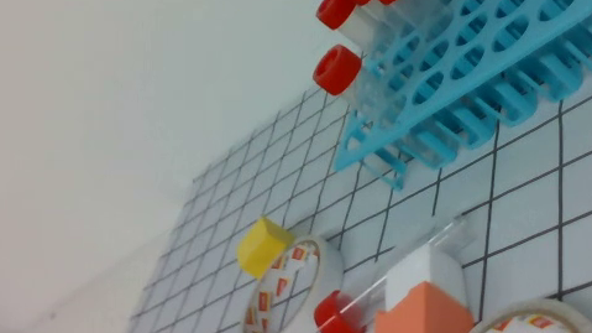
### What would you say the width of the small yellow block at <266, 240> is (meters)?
About 0.042 m.

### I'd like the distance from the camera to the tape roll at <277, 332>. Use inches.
About 20.9 in.

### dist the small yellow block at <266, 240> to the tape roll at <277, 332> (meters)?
About 0.071 m.

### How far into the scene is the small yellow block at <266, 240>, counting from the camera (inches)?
About 22.4 in.

